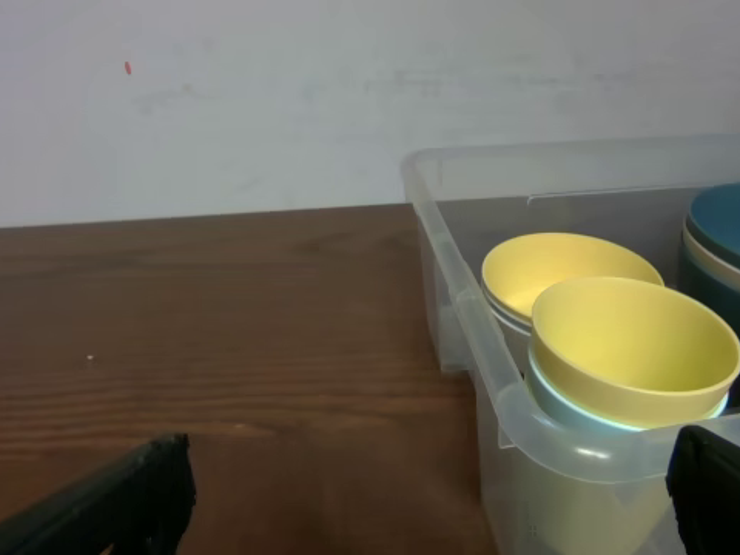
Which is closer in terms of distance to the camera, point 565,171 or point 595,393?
point 595,393

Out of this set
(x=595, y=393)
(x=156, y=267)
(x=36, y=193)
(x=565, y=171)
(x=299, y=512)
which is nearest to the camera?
(x=595, y=393)

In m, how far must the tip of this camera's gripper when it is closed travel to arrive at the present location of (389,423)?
0.236

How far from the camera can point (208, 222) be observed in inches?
23.97

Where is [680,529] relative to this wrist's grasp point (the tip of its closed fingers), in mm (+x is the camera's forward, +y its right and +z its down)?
(-16, 43, 8)

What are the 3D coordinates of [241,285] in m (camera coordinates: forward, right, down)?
(0.483, -0.119, 0.008)

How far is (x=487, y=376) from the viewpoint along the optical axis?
0.164 metres

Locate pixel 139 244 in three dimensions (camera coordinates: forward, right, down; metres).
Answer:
(0.571, -0.248, -0.036)

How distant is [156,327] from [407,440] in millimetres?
242

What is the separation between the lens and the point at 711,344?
0.593 feet

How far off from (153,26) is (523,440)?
0.554 m

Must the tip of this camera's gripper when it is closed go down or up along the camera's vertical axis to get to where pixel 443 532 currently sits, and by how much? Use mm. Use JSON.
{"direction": "down", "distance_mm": 98}

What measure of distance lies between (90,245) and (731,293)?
1.970 feet

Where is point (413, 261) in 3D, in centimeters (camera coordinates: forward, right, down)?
(50.3, 4.5, -1.6)

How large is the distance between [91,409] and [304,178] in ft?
1.132

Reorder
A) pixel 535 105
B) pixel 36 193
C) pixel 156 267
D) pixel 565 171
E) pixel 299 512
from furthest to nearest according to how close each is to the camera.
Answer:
1. pixel 36 193
2. pixel 535 105
3. pixel 156 267
4. pixel 565 171
5. pixel 299 512

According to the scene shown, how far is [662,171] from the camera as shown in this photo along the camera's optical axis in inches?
14.78

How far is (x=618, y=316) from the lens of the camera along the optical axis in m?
0.211

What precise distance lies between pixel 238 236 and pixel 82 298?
6.30 inches

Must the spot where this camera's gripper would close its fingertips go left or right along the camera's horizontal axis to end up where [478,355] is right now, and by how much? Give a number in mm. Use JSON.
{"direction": "right", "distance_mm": 29}

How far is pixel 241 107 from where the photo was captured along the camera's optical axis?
567 mm

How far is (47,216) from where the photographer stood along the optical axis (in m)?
0.626

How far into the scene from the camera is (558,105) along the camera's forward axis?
569 mm

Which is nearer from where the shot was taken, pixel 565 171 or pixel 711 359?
pixel 711 359

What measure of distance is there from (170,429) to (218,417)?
0.029 metres

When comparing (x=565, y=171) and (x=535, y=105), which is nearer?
(x=565, y=171)

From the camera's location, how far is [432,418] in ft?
1.061
